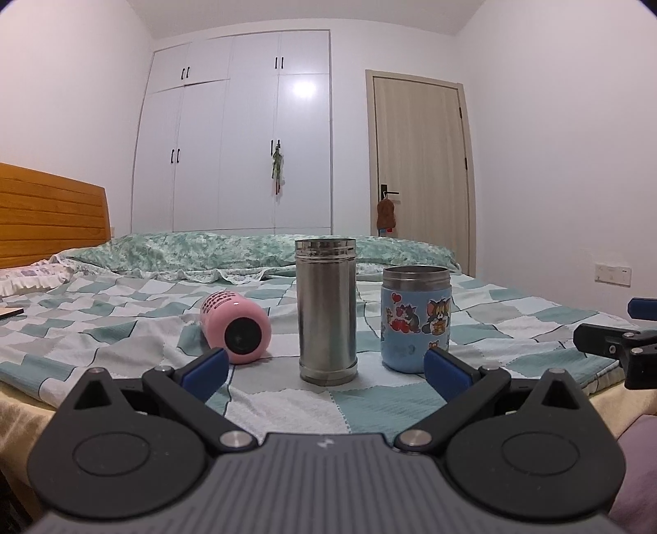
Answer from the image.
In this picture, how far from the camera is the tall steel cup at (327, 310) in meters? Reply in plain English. The z-distance from the camera to the tall steel cup at (327, 310) is 0.29 m.
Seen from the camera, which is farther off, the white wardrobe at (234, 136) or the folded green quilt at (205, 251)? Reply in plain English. Out of the white wardrobe at (234, 136) and the folded green quilt at (205, 251), the one further from the camera is the white wardrobe.
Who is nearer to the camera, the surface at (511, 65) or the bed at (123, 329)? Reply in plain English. The nearer to the camera, of the surface at (511, 65) and the bed at (123, 329), is the bed at (123, 329).
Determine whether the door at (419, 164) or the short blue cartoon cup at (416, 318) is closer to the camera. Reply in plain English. Weighing the door at (419, 164) against the short blue cartoon cup at (416, 318) for camera distance, the nearer is the short blue cartoon cup.
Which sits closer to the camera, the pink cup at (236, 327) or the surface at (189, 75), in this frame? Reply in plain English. Of the two, the pink cup at (236, 327) and the surface at (189, 75), the one nearest the camera is the pink cup at (236, 327).
